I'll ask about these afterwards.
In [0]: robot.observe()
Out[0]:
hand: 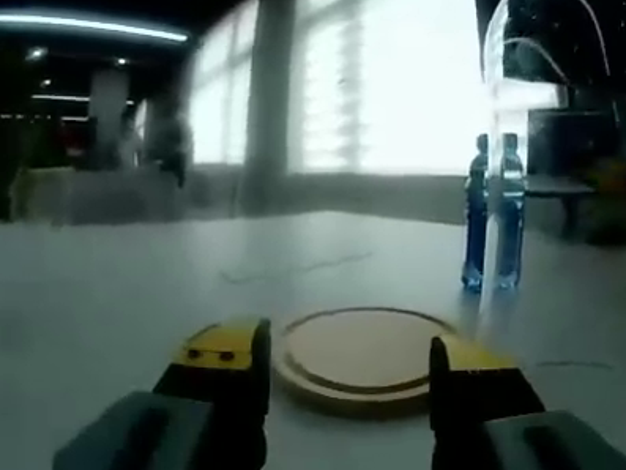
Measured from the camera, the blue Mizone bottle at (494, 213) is 0.380 metres away.
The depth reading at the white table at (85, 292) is 0.399 metres.
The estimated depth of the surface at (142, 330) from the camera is 0.321 metres.
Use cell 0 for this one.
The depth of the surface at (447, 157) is 1.446 metres.
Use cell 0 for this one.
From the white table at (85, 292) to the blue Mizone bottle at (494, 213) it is 0.574 metres.
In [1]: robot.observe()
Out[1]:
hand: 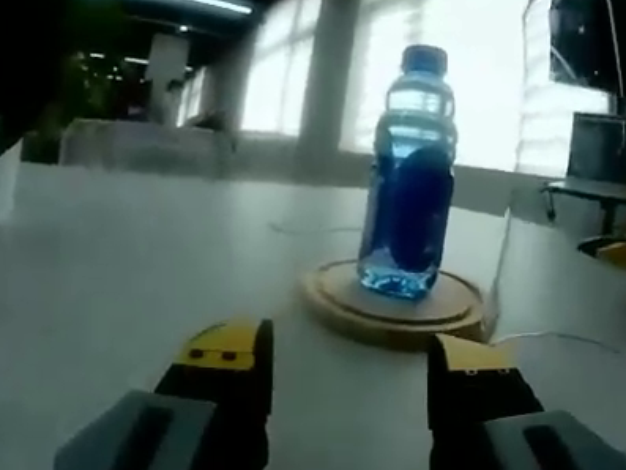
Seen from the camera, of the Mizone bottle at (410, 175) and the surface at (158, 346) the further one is the Mizone bottle at (410, 175).
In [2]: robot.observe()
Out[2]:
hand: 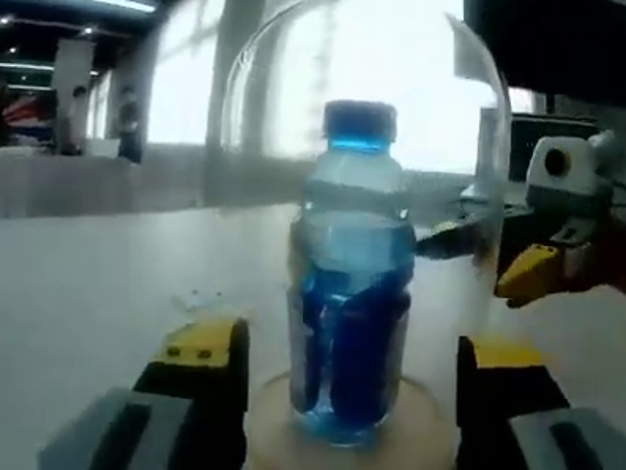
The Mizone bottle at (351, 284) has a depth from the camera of 0.160 metres.
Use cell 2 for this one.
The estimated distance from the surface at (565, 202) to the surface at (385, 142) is 0.186 metres.
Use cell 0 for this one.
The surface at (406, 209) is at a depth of 1.673 metres.
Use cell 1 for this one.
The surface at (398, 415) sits 0.163 metres from the camera.
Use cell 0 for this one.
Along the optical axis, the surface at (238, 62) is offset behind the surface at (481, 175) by 2.575 metres.
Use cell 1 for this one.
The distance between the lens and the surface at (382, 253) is 0.270 metres.
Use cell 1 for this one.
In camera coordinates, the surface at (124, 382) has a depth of 0.157 metres.
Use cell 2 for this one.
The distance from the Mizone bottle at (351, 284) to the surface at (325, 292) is 0.013 metres.
